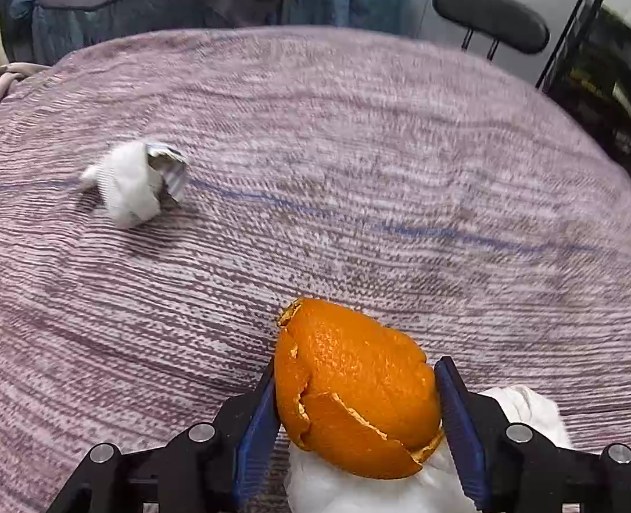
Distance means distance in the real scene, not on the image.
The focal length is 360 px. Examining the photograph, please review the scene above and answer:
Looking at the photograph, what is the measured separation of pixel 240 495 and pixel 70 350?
0.102 m

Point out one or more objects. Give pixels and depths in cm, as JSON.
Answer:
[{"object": "black stool", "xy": [490, 16], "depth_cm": 65.1}, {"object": "small white crumpled wrapper", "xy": [139, 182], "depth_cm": 12.4}, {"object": "orange peel", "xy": [357, 391], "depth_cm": 9.4}, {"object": "purple bedspread", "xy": [362, 176], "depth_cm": 17.0}]

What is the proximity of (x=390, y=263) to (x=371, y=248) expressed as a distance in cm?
1.1

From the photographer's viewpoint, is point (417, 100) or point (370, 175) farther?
point (417, 100)

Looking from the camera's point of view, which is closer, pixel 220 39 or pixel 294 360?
pixel 294 360

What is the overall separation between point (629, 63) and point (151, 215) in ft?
2.209

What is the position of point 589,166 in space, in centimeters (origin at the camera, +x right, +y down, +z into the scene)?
(17.8, -6.4, 18.0)

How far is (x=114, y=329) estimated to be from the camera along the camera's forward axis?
0.127m

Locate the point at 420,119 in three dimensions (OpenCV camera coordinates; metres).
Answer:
(0.060, -0.081, 0.193)

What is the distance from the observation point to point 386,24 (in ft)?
2.437

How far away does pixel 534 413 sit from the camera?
0.369 ft

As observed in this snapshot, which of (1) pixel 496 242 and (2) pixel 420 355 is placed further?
(1) pixel 496 242

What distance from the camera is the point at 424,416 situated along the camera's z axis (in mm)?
95

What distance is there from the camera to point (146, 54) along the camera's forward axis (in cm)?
26.7

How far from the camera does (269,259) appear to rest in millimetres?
151

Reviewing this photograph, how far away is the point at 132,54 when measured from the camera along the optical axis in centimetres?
27.4

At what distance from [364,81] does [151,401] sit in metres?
0.214

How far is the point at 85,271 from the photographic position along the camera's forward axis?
141 millimetres
